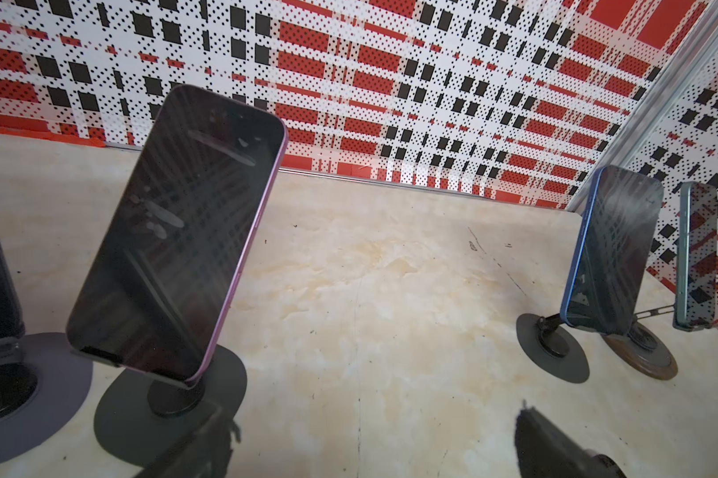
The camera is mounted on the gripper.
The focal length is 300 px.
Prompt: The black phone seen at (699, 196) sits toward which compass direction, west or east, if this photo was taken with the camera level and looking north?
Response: East.

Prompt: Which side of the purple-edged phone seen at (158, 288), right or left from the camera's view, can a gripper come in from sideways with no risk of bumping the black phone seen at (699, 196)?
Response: Left.

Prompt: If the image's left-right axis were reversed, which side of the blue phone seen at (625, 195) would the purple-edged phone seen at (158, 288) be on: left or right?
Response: Right.

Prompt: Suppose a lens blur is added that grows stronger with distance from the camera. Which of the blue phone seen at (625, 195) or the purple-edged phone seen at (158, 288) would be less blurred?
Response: The purple-edged phone.

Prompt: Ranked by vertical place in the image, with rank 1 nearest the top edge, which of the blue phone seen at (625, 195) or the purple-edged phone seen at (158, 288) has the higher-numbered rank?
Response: The purple-edged phone.

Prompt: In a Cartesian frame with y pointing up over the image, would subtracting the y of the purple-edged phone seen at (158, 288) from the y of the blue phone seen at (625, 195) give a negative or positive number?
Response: Positive.

